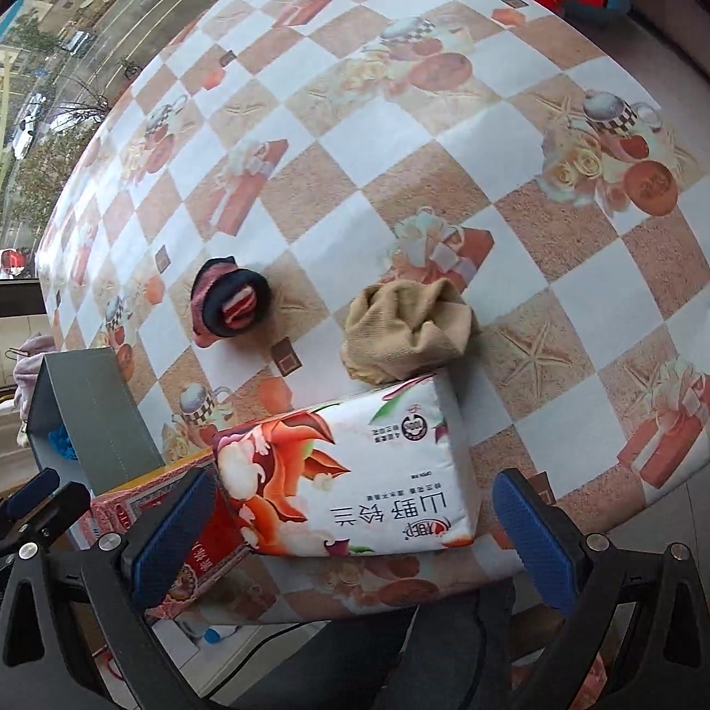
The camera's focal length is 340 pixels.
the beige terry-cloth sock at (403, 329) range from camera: 16 centimetres
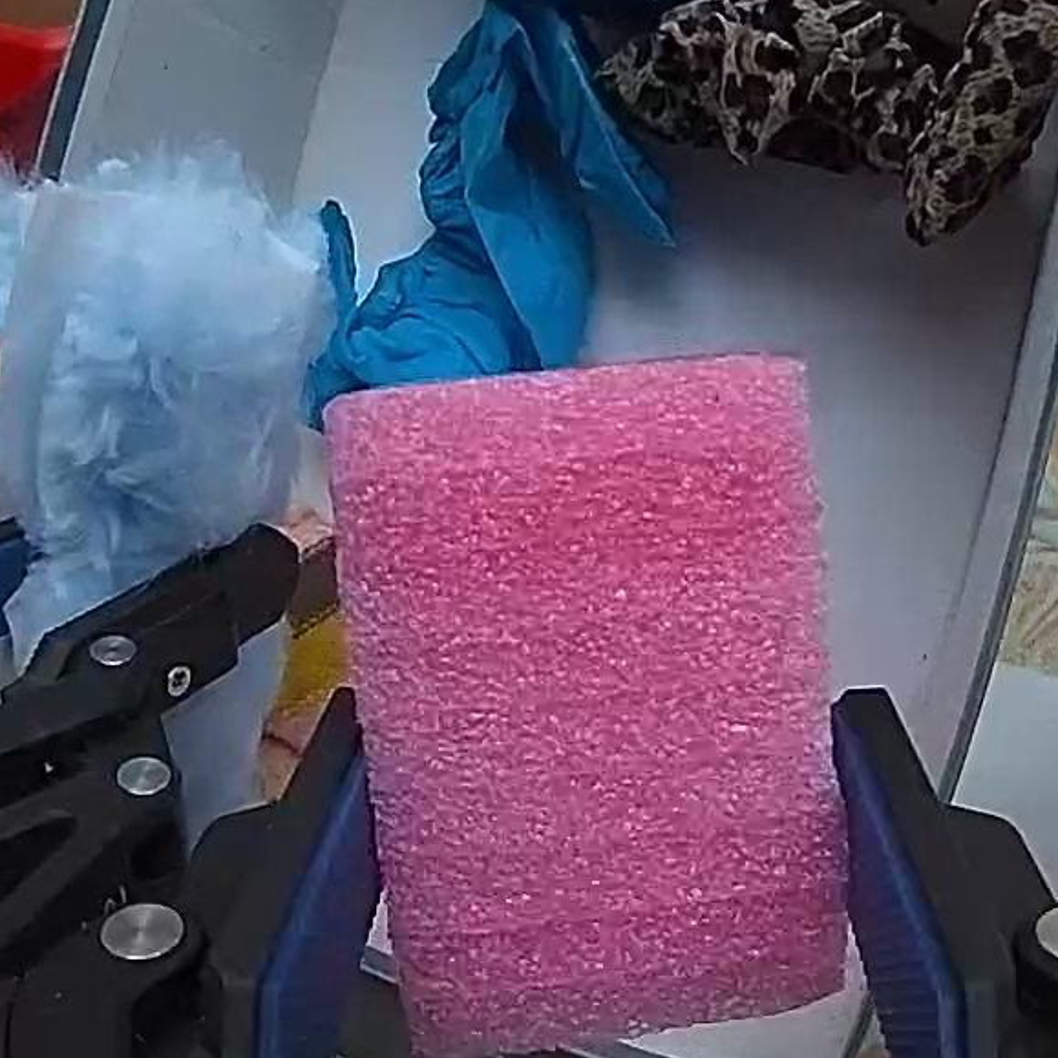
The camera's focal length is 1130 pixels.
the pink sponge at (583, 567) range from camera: 11 centimetres
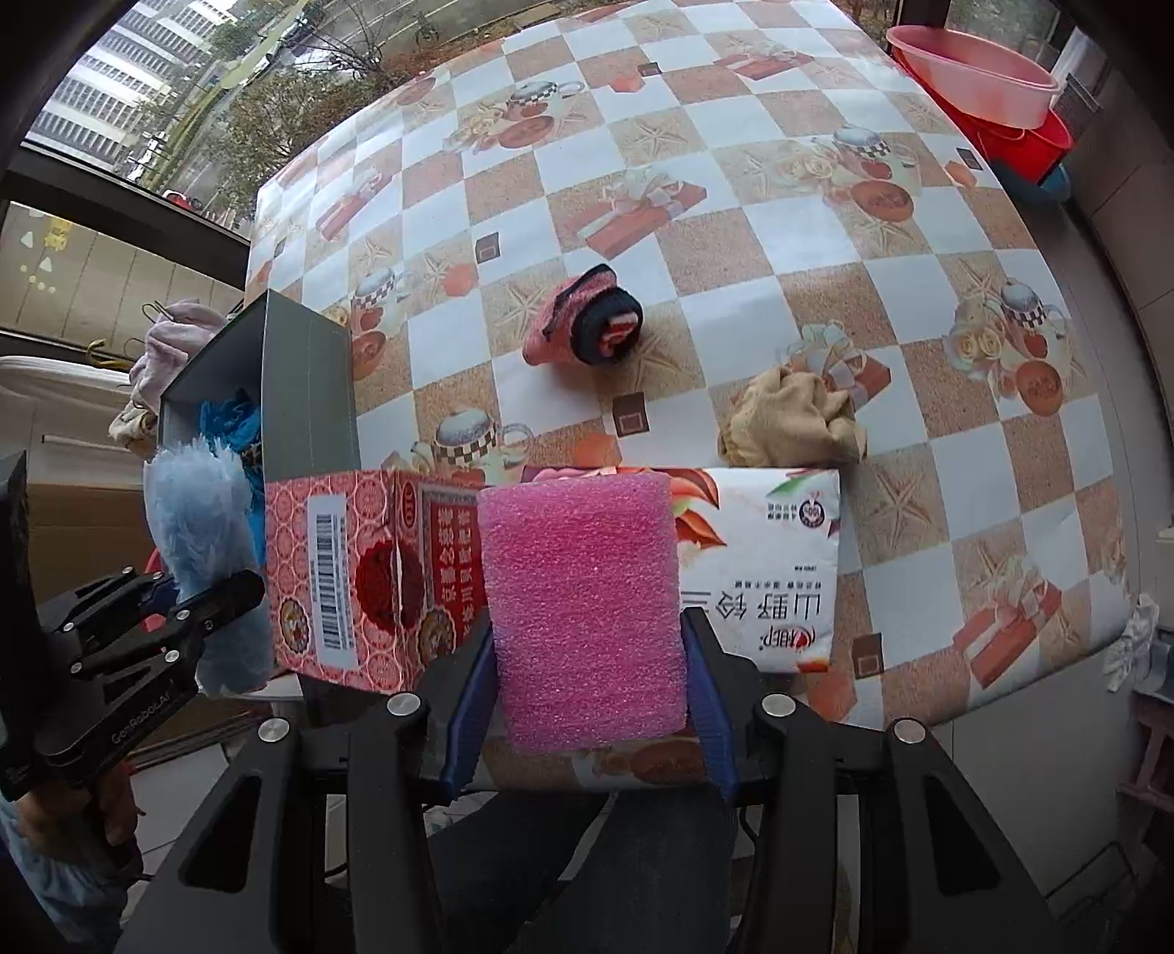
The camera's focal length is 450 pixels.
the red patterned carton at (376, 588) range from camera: 14 centimetres
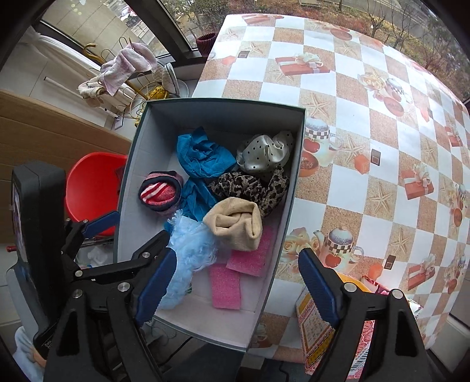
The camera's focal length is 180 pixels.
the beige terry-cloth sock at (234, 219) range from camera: 18 centimetres
